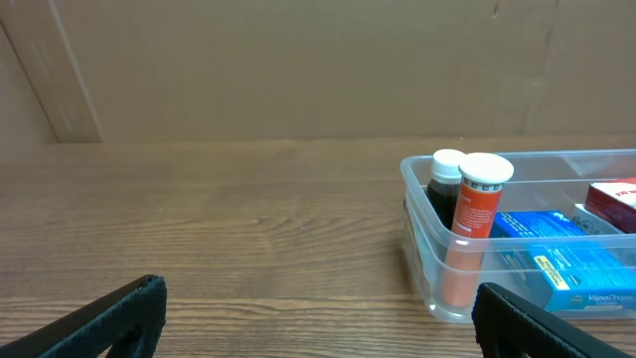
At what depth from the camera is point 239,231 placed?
383mm

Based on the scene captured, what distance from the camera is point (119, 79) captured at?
56.5 cm

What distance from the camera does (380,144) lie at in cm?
58.2

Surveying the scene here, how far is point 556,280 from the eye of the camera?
0.257 meters

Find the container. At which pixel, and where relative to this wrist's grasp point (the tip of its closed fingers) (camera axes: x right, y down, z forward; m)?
[417, 224], offset (0.084, 0.003, 0.175)

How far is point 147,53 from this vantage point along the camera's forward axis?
1.782 feet

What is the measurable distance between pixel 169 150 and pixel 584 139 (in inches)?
29.70

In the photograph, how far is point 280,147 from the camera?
22.98 inches

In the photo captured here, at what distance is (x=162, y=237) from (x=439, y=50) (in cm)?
50.8

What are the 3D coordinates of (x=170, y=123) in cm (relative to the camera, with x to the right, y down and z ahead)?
(-28.0, -10.6, 60.5)

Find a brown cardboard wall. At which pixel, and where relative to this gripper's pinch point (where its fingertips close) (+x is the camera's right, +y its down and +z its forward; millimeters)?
(299, 60), offset (-32, -238, 453)

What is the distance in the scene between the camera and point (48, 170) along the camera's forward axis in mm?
530

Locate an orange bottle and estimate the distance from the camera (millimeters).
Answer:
(474, 219), 230 millimeters

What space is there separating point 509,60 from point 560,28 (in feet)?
0.287

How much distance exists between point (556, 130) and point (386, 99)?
33.6 cm

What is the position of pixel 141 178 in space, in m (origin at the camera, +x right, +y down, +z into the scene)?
(-0.275, -0.003, 0.498)

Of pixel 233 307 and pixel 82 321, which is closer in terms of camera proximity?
pixel 82 321

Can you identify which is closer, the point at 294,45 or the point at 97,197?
the point at 97,197

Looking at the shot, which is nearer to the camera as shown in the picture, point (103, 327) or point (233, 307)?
point (103, 327)

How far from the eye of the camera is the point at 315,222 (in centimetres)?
39.4
